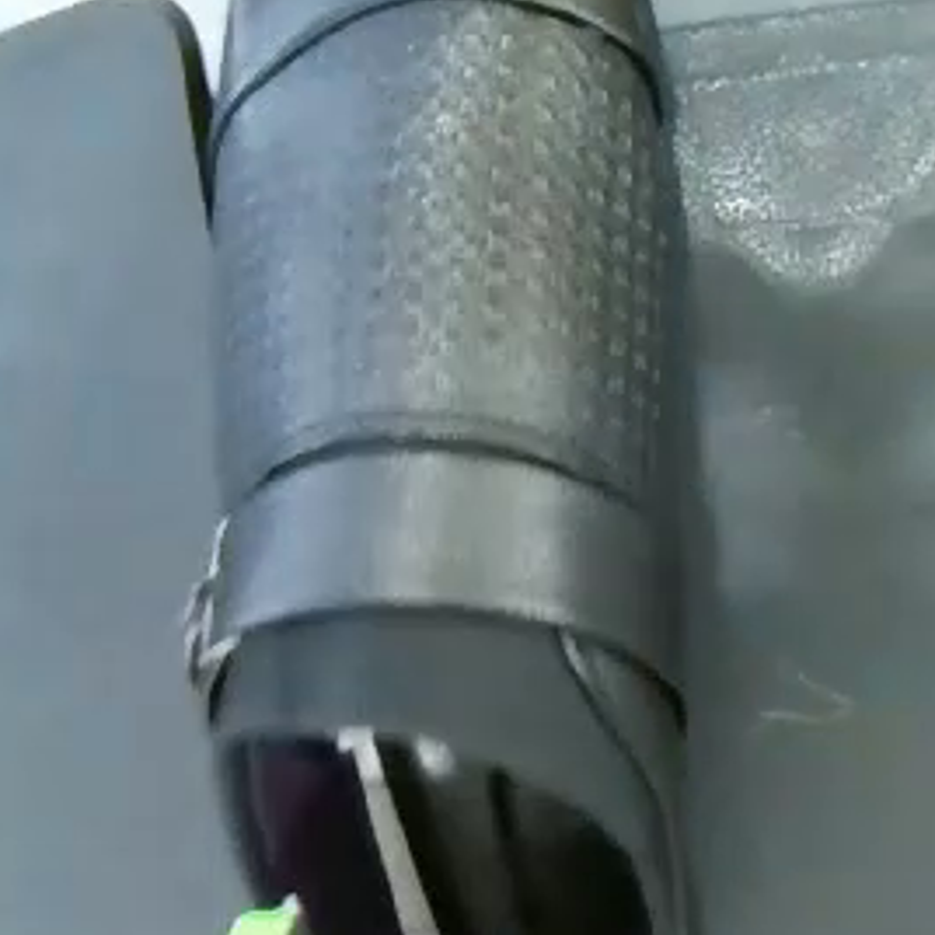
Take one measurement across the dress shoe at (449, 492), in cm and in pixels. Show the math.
Real size ≈ 7.1 cm
Edge pixels: (221, 497), (681, 487)
Apparent size = √((681 - 221)² + (497 - 487)²) = 460 px
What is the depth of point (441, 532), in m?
0.165
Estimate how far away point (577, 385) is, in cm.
18.1
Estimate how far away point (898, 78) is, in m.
0.219
